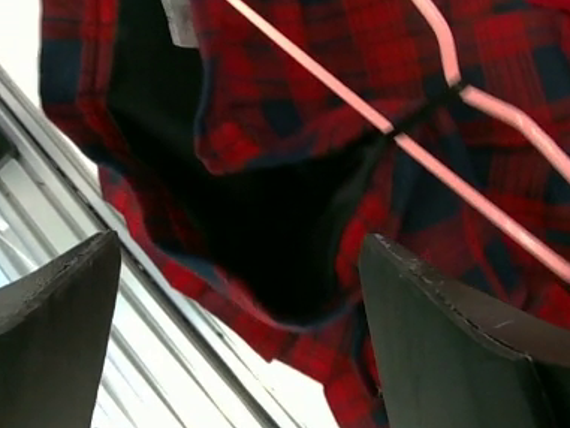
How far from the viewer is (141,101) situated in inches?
15.99

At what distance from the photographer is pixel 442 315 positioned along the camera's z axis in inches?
3.50

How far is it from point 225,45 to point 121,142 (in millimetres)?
97

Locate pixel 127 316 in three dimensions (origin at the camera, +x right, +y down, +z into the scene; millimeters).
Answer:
(-130, 84, 484)

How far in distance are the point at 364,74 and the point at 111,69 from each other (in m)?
0.199

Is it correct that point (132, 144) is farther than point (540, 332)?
Yes

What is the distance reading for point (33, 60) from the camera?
1.749 ft

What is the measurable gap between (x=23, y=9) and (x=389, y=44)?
35.6cm

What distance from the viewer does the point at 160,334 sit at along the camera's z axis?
0.479 m

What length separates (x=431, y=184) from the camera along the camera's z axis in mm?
399

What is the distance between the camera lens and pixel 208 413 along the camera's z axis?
0.464 metres

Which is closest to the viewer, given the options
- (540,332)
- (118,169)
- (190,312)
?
(540,332)

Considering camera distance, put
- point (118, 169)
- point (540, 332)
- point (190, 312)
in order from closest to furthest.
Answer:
point (540, 332) → point (118, 169) → point (190, 312)

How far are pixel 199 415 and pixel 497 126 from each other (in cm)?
31.9

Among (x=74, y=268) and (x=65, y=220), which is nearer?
(x=74, y=268)

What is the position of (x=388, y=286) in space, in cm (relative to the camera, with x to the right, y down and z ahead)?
(2.0, 1.4, 11.8)

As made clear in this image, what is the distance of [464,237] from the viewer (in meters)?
0.395

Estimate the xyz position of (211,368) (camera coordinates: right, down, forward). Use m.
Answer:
(-0.059, 0.121, 0.469)

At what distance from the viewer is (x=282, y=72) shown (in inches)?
16.13

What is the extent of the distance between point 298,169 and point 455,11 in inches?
7.10

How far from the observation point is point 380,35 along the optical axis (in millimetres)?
465

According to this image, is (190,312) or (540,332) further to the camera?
(190,312)
